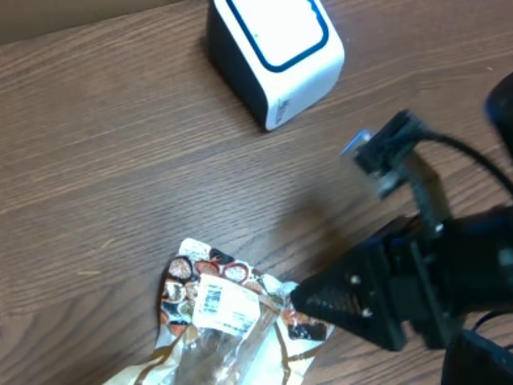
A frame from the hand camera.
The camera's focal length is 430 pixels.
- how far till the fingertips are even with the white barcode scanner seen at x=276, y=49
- 12 inches from the fingertips.
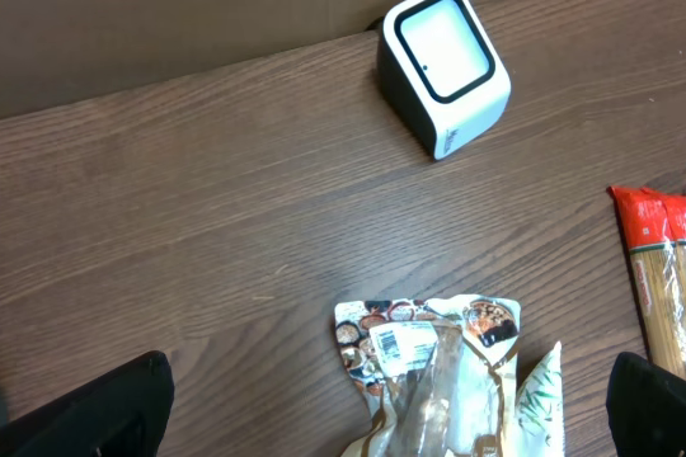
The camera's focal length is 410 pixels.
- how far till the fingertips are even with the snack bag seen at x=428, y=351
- 7 inches from the fingertips.
